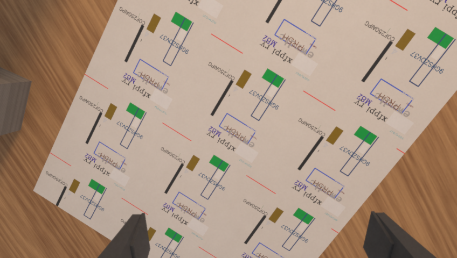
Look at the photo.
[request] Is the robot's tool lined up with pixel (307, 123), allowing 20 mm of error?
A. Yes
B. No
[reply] B.
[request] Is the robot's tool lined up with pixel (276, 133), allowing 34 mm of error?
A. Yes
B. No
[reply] A.
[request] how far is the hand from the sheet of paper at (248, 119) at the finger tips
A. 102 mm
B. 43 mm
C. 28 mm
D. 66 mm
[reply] A.
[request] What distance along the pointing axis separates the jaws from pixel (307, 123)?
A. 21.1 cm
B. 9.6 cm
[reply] B.
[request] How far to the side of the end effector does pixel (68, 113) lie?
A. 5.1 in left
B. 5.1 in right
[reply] A.
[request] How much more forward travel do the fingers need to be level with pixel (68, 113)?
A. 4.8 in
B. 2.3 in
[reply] A.
